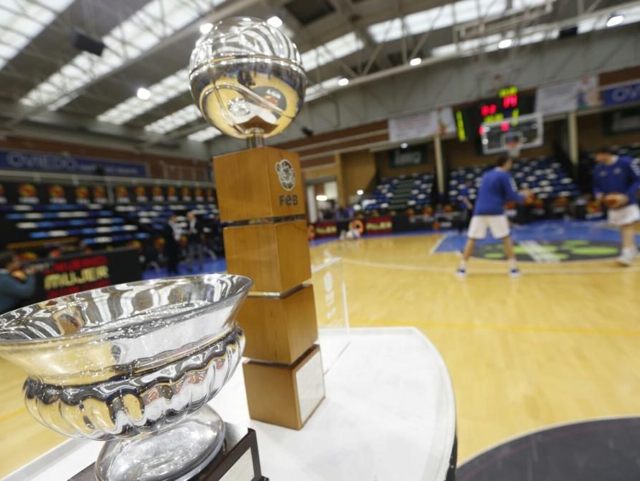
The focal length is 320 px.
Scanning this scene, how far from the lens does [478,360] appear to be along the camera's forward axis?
5.82 feet

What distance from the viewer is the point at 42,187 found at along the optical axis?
8.91m

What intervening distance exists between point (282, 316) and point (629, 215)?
4.29 metres

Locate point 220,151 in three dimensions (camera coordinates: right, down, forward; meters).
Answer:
(-5.51, -4.94, 17.83)

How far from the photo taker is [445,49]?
36.2 ft

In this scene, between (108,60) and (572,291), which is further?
(108,60)

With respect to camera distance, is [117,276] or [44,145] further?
[44,145]

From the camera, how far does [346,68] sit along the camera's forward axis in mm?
10141

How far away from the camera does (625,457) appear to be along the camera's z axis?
1.02m

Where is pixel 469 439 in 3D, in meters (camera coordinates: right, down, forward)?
(0.55, 0.73, 1.19)

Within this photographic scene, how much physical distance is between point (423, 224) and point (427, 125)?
13.8ft

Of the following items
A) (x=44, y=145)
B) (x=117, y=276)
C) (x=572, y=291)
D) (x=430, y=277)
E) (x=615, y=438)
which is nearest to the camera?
(x=615, y=438)

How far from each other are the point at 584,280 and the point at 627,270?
2.07 feet

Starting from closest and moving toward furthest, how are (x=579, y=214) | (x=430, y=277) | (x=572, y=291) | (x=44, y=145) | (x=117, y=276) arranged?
(x=572, y=291) < (x=430, y=277) < (x=117, y=276) < (x=579, y=214) < (x=44, y=145)

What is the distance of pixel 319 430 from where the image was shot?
636 millimetres

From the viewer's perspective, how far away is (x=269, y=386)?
0.68 meters

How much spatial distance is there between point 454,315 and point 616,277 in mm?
1904

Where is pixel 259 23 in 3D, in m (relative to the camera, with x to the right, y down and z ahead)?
(-0.13, -0.48, 0.72)

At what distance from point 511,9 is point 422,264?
758cm

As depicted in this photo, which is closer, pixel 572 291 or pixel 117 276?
pixel 572 291

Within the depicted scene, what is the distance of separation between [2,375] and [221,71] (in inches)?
120

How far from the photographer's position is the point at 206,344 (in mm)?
388

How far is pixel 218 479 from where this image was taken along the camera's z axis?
37cm
